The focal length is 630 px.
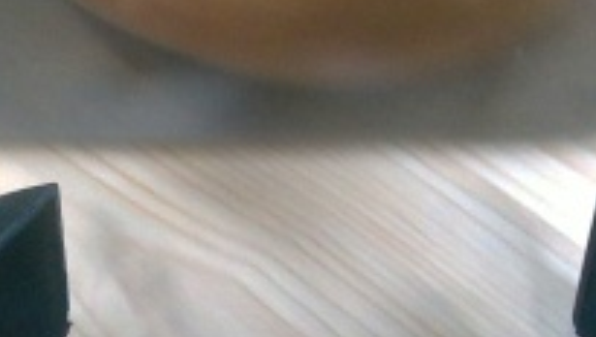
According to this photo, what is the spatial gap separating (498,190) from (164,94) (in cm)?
7.3

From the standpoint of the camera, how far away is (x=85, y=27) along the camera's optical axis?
0.477 feet

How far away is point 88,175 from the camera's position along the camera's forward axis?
0.12 metres

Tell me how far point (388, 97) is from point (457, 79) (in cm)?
1.7

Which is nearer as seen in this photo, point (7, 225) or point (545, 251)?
point (7, 225)

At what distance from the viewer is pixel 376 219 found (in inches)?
4.96

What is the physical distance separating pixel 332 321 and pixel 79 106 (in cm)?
7.0

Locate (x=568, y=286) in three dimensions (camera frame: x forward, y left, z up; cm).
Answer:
(12.2, -5.1, -2.2)

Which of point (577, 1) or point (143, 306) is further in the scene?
point (577, 1)

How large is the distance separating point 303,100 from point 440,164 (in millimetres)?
32

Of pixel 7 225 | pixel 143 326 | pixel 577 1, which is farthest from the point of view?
pixel 577 1

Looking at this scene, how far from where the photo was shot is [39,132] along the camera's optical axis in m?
0.13

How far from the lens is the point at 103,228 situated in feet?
0.39

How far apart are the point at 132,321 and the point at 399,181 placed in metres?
0.06

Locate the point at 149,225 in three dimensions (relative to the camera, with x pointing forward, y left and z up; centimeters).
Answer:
(12.1, 2.9, -1.1)

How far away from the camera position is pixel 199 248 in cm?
12.0

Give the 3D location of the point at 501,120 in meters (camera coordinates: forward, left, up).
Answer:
(0.141, -0.044, 0.010)

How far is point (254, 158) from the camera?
0.429 ft

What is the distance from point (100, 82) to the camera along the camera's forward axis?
0.14m

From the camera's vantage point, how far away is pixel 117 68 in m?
0.14

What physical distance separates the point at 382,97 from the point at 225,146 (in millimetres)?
37

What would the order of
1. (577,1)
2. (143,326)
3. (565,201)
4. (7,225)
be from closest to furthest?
(7,225)
(143,326)
(565,201)
(577,1)

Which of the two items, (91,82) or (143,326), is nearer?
(143,326)
